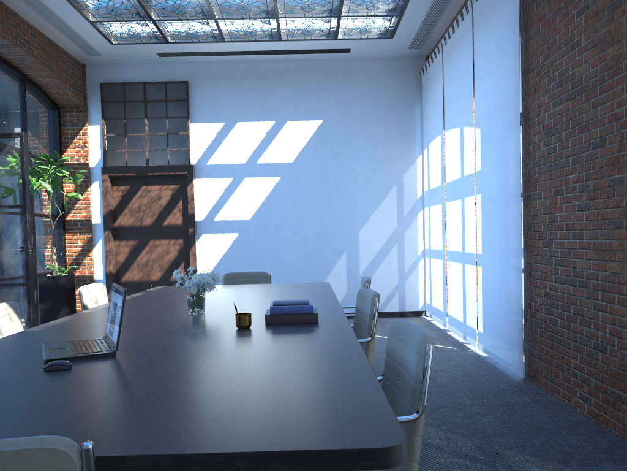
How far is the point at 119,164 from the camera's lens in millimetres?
8304

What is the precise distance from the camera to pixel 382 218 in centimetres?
843

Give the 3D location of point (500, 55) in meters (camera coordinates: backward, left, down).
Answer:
(-4.98, -1.72, -1.85)

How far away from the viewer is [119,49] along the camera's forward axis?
7686 mm

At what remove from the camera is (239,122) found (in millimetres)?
8352

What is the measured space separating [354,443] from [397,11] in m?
6.45

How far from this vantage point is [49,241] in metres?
7.98

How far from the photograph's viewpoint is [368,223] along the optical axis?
27.7 feet

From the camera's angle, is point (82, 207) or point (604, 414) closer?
point (604, 414)

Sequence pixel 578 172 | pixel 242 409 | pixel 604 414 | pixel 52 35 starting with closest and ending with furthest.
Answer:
pixel 242 409, pixel 604 414, pixel 578 172, pixel 52 35

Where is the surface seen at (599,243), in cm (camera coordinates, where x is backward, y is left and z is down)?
(-352, -185, -9)

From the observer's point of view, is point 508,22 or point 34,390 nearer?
point 34,390

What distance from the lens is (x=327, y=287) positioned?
506 cm

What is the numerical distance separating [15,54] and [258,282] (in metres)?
4.15

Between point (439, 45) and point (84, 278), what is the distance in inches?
243

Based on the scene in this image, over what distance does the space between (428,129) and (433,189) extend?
0.94 m

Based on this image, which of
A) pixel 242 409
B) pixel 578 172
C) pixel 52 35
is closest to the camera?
pixel 242 409

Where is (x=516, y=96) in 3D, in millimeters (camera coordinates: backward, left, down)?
(-4630, -1732, -1368)

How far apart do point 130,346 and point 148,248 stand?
6.26m

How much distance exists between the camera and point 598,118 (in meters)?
3.49

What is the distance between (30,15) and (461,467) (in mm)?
6749

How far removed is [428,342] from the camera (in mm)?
1951

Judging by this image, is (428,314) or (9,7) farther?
(428,314)
